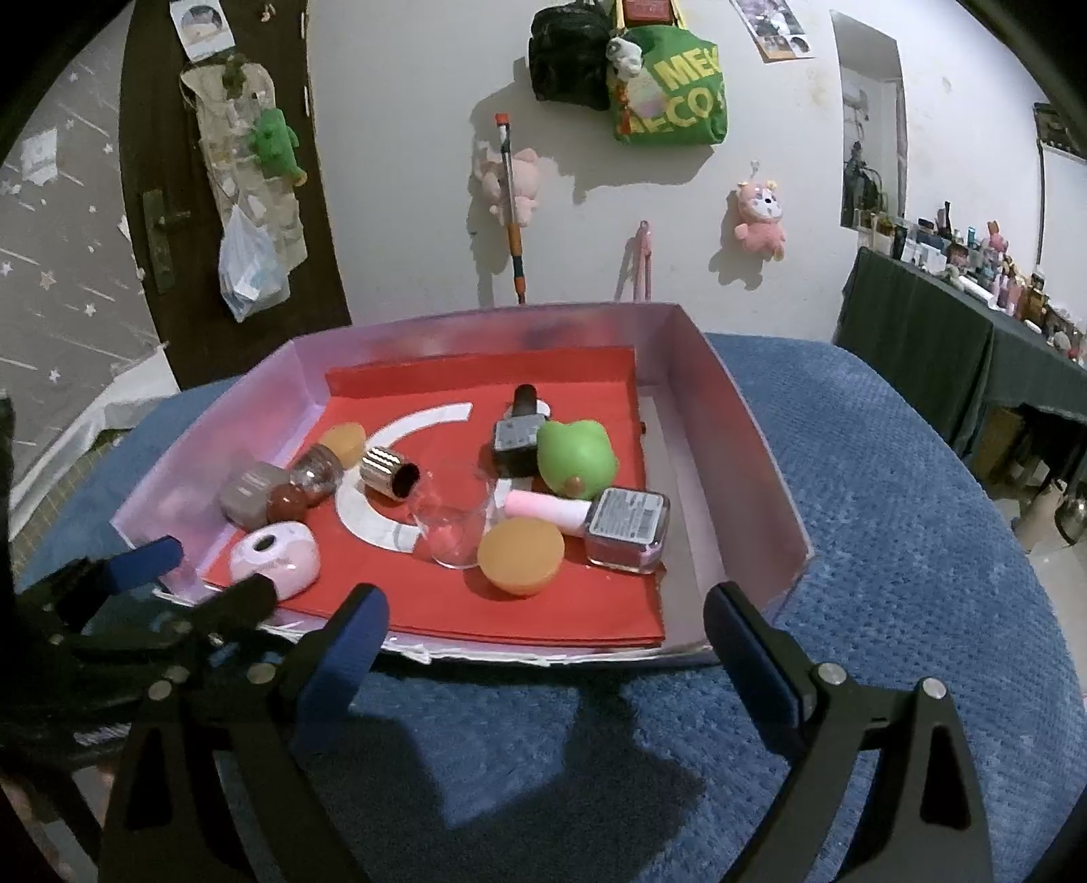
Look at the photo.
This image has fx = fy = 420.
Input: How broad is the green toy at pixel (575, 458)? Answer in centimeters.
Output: 3.9
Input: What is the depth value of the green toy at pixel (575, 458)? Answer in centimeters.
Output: 19.4
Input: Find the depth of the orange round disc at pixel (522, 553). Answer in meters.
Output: 0.174
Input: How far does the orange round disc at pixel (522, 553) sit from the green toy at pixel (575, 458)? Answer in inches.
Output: 2.0
